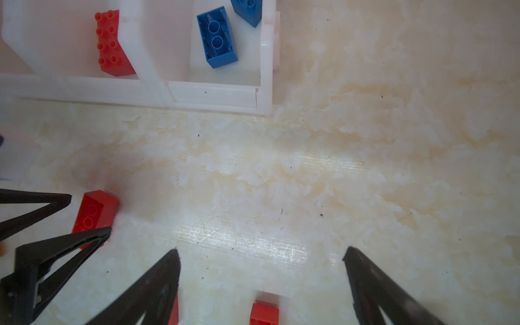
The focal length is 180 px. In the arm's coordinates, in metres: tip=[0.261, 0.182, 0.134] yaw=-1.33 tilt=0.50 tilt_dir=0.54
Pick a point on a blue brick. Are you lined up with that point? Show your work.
Blue brick: pixel (214, 26)
Spot straight below the gripper: (275, 201)
Error right in the image ≈ -0.066 m
Error up in the image ≈ 0.184 m
Image right, in the arm's axes = (cos(yaw), sin(yaw)) = (cos(-1.33), sin(-1.33)) = (0.238, -0.971)
Image up, in the arm's axes = (-sin(yaw), cos(yaw)) = (0.971, 0.238)
Move = error right · image right + error up · image up = -0.066 · (0.238, -0.971) + 0.184 · (0.971, 0.238) = (0.163, 0.108) m
Target = tip + move = (0.261, 0.182) + (0.163, 0.108) = (0.424, 0.290) m
Length of the move = √(0.163² + 0.108²) = 0.196 m
Lined up (within 0.02 m)? 0.196 ≥ 0.02, so no
